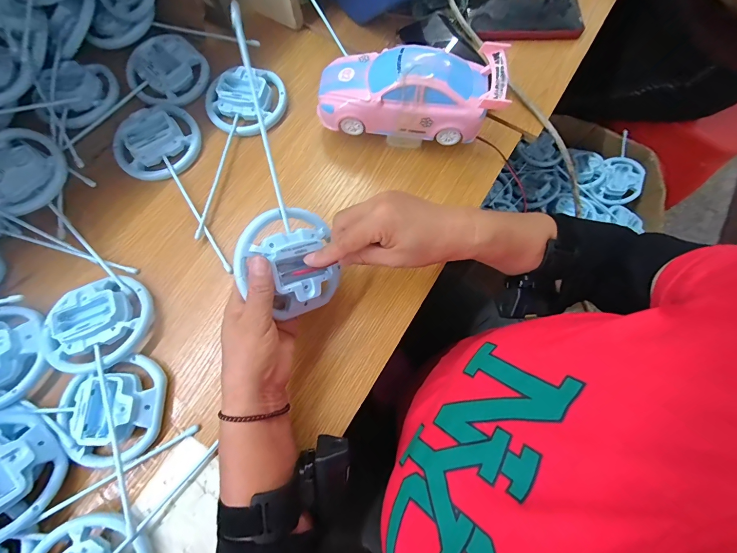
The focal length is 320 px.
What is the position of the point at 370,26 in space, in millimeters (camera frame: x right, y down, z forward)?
(3, -376, 476)

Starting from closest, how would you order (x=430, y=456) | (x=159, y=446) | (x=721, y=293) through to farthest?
(x=721, y=293) < (x=430, y=456) < (x=159, y=446)

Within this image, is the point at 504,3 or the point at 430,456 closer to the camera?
the point at 430,456

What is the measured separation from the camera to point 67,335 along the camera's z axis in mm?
308

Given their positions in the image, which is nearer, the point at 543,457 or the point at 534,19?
the point at 543,457

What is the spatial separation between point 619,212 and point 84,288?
879 mm

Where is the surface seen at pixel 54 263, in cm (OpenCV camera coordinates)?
(-42.7, -1.8, 43.1)

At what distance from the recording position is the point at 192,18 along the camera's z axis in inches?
17.42

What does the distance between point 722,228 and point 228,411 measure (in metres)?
1.503

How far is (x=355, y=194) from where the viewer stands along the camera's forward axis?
0.401 metres

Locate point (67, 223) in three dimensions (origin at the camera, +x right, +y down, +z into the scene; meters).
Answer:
(-0.344, -0.061, 0.361)

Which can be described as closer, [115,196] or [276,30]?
[115,196]

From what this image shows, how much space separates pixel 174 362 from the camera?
0.336m

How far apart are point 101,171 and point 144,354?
0.239 m

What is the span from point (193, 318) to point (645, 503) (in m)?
0.383

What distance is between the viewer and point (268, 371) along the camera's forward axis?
0.254 meters

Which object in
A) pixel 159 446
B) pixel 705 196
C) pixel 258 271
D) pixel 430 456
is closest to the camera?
pixel 430 456

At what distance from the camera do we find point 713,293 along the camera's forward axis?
176 millimetres

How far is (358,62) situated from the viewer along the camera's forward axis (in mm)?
366

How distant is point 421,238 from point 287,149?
246mm

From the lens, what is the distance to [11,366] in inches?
12.39

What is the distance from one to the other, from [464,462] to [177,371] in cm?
29.3

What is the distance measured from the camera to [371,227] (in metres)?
0.257
